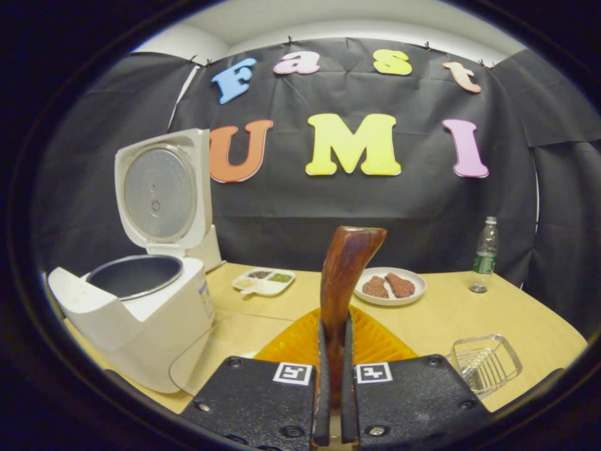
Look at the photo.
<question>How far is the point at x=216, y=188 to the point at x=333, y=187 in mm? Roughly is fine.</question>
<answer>About 482 millimeters.</answer>
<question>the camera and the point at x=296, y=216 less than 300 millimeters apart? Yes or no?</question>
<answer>No.</answer>
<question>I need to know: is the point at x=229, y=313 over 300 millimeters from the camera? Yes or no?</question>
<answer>Yes.</answer>
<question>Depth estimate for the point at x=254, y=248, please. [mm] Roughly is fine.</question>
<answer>About 773 millimeters.</answer>
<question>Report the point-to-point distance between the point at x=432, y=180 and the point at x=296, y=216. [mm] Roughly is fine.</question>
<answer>About 527 millimeters.</answer>
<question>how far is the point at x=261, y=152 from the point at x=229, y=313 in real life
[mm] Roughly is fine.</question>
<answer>About 650 millimeters.</answer>
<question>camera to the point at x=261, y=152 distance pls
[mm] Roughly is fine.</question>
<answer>About 744 millimeters.</answer>
